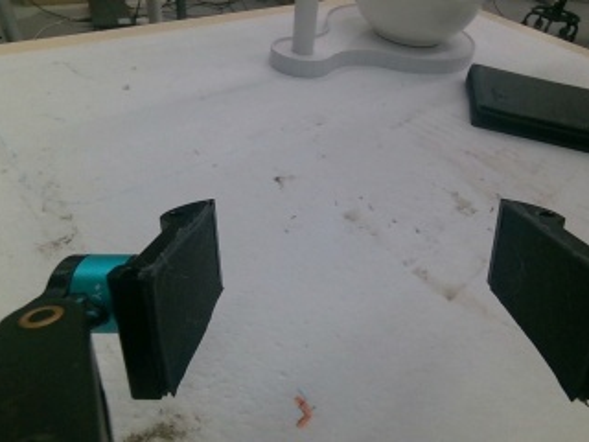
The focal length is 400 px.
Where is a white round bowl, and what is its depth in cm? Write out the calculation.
Pixel: (413, 23)
Edge pixels: (369, 23), (468, 23)
Span in pixels = 468 − 369 = 99 px
Actual span ≈ 9.7 cm
Depth = focal length × actual span ÷ span in pixels = 400 × 9.7 ÷ 99 = 39.2 cm
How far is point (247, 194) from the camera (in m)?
0.23
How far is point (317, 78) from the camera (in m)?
0.36
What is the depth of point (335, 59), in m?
0.37
